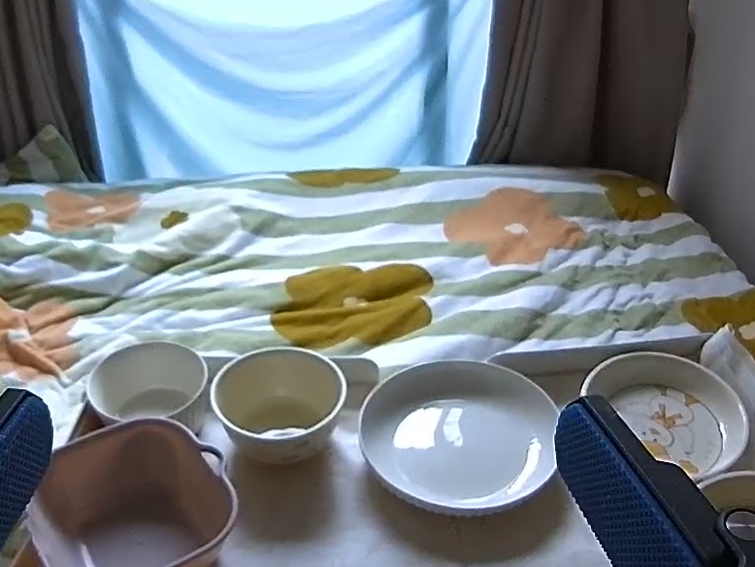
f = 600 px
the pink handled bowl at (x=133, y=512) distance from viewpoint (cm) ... 43.0
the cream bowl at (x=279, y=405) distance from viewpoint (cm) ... 51.6
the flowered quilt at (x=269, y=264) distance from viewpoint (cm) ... 111.2
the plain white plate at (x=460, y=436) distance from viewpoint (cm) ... 49.6
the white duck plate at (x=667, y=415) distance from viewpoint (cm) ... 47.8
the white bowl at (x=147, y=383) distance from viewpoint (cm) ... 53.3
